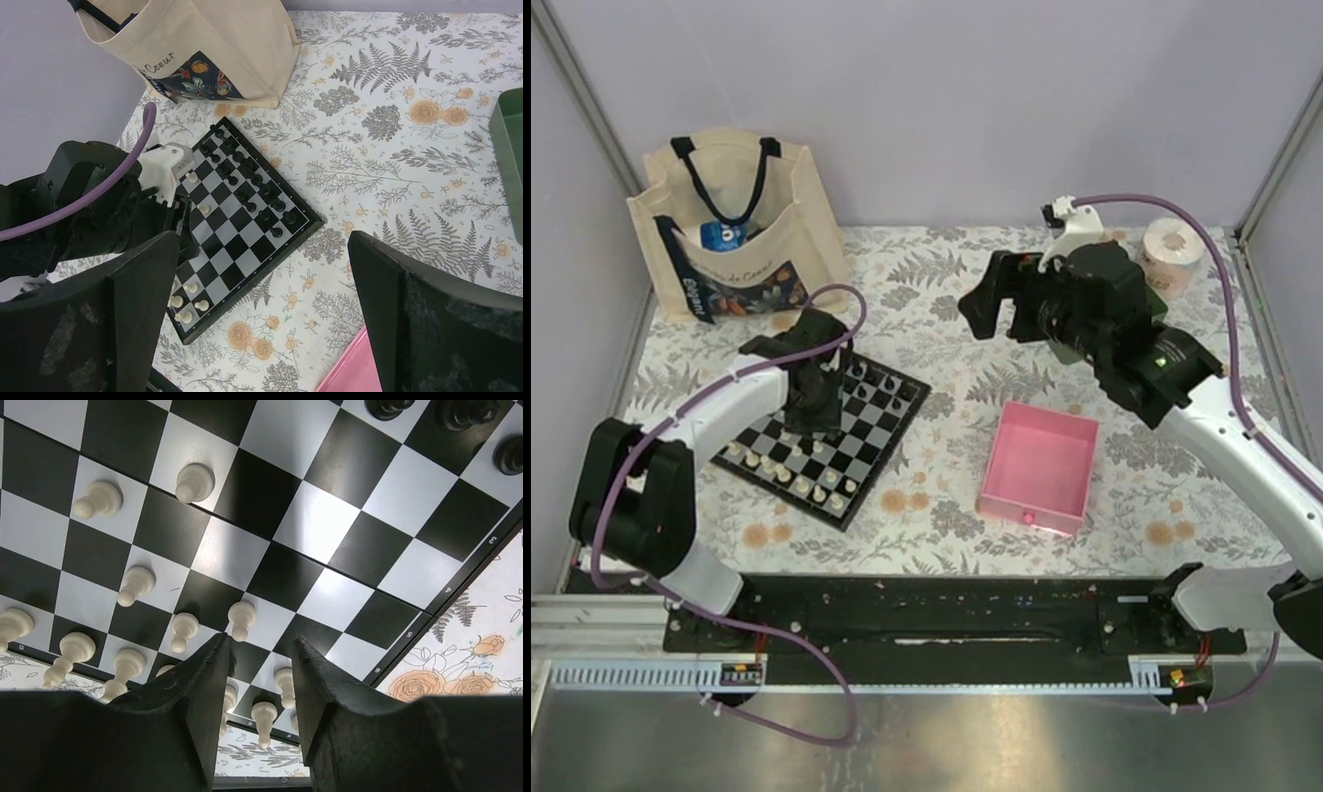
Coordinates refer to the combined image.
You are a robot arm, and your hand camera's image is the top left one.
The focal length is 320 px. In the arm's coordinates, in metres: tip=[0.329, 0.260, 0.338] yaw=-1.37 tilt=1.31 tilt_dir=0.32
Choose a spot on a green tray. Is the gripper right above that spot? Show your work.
Green tray: at (510, 163)
Going straight down, the gripper lands at: (364, 303)
Gap right in the image ≈ 0.186 m
Gap up in the image ≈ 0.138 m
Image right, in the arm's axes = (cos(yaw), sin(yaw)) = (cos(-1.37), sin(-1.37)) = (0.199, -0.980)
Image up, in the arm's axes = (-sin(yaw), cos(yaw)) = (0.980, 0.199)
Move = gap right × image right + gap up × image up = 0.186 × (0.199, -0.980) + 0.138 × (0.980, 0.199) = (0.172, -0.155) m
New position = tip + move = (0.329, 0.260) + (0.172, -0.155) = (0.501, 0.105) m
Length of the move = √(0.172² + (-0.155)²) = 0.232 m
Lined up (within 0.02 m)? 0.232 ≥ 0.02, so no
